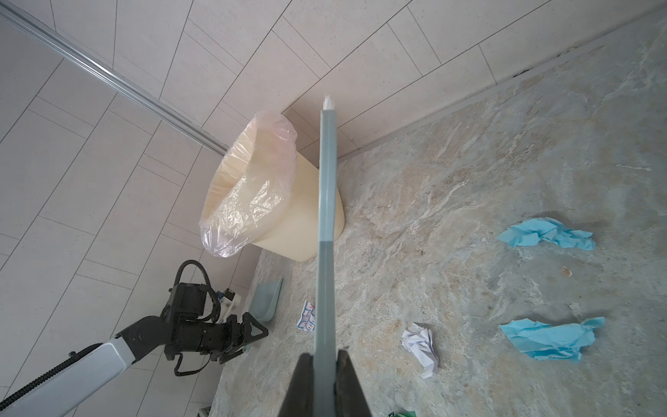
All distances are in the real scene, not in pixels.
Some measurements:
How long would a straight line from the spot at pixel <414, 207> to the spot at pixel <74, 103> be? It comes to 34.6 inches.
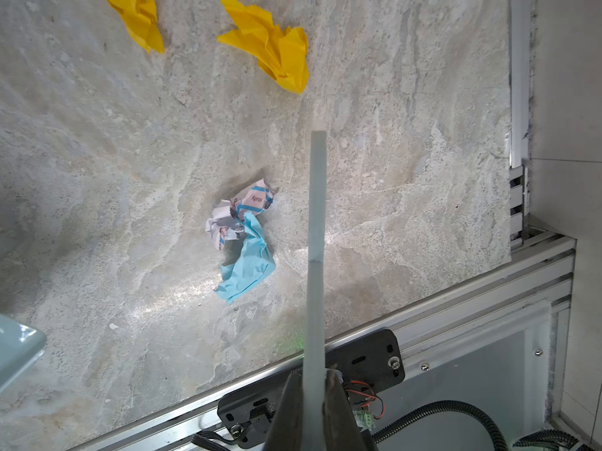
How long would a straight line from the spot at pixel <508, 167> to the spot at pixel <499, 241> be? It comes to 2.7 inches.
